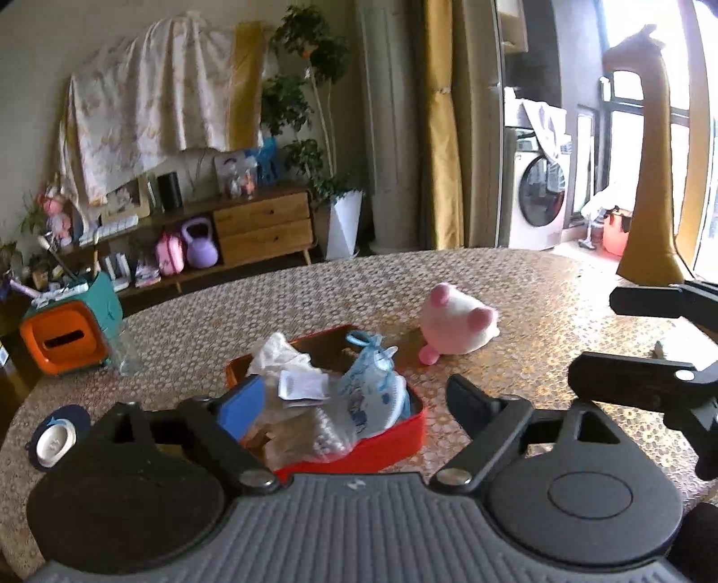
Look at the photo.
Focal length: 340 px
What's the z-distance of the spot at (107, 395) from the camera?
0.41 m
How far into the scene is the spot at (495, 165), counting from the camera?
1.57 m
Estimate how far from the lens the spot at (238, 118) is.
1.54 m
Depth reading at the spot at (290, 204)?
1.67 m
